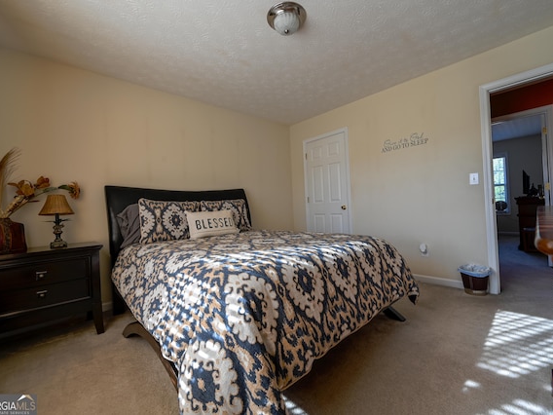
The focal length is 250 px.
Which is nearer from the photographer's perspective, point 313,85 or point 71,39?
point 71,39

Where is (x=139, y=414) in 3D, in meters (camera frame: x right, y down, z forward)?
(-0.65, 0.98, 1.21)

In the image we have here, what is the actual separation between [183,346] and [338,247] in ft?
3.31

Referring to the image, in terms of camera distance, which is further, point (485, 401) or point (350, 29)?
point (350, 29)

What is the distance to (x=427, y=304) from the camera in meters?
2.29

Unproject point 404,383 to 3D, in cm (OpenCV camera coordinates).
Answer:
(69, 94, 130)

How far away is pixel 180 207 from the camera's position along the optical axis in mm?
2703

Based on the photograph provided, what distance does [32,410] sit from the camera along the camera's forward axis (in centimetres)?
128

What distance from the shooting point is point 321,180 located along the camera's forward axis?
4.06 metres

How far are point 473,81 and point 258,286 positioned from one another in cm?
307

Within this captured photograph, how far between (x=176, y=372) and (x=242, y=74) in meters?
2.68

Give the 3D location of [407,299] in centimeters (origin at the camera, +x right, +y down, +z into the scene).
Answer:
(133, 93, 247)

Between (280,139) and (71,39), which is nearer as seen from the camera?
(71,39)

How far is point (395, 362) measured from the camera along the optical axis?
4.84 ft

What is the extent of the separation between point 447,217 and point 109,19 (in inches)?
143

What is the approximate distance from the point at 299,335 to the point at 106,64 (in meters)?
2.98

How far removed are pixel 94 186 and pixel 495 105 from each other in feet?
18.2

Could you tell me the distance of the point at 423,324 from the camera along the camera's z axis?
191 cm

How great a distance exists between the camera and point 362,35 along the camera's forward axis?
2127mm

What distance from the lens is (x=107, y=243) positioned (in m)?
2.66

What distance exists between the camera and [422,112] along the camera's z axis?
2891mm

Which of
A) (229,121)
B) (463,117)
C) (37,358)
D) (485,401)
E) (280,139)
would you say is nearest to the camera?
(485,401)

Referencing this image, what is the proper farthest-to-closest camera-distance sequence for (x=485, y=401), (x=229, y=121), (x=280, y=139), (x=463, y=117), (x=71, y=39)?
(x=280, y=139) → (x=229, y=121) → (x=463, y=117) → (x=71, y=39) → (x=485, y=401)
